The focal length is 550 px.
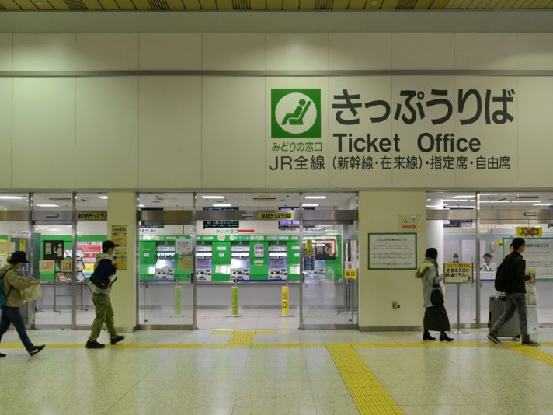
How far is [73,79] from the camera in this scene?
9.74 meters

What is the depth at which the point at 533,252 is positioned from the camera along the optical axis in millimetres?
9993

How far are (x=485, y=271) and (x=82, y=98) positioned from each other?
25.9 feet

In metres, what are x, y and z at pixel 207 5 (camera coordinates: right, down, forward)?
(-1.19, -3.50, 9.51)

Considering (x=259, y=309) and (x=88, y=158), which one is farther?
(x=259, y=309)

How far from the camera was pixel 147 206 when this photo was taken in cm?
1004

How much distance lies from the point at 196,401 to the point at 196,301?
4.76m

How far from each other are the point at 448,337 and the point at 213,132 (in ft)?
17.0

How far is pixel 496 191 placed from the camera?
9.86 meters

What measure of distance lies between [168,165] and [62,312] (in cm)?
358

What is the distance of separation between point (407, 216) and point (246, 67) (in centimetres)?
389

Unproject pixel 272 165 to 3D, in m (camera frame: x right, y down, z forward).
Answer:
(-0.08, -0.73, 9.69)

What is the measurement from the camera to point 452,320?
10.0 m

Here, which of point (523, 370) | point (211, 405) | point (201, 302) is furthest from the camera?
point (201, 302)

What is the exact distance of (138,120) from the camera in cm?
970

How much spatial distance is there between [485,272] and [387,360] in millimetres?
3799

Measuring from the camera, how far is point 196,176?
9.66m

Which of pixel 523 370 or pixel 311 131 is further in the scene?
pixel 311 131

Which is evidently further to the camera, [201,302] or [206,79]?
[201,302]

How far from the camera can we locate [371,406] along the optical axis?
5155 millimetres

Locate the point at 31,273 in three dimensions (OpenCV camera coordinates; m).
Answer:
(-4.52, 1.21, 10.13)

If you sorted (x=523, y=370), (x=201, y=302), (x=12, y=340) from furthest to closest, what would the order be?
(x=201, y=302)
(x=12, y=340)
(x=523, y=370)

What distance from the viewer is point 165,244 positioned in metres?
10.1
